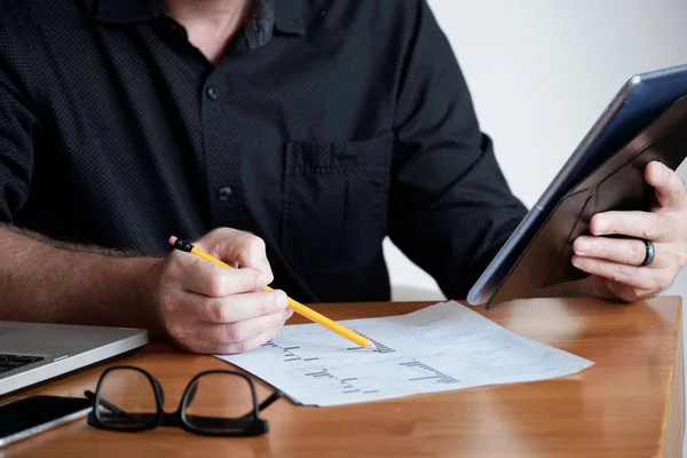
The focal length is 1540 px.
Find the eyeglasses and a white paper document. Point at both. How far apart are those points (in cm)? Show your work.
Eyeglasses: pixel (192, 411), depth ≈ 103.8 cm
White paper document: pixel (401, 356), depth ≈ 114.6 cm
Difference across the image ≈ 14.7 cm
Depth difference = 114.6 - 103.8 = 10.8 cm
Distance = sqrt(difference across the image^2 + depth difference^2) = sqrt(14.7^2 + 10.8^2) = 18.2 cm
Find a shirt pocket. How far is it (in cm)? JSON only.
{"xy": [336, 203], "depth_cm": 167.8}
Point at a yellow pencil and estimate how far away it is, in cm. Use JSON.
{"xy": [291, 302], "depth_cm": 117.8}
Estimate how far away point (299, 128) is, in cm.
164.5
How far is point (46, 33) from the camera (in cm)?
157.3
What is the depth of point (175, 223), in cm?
160.0
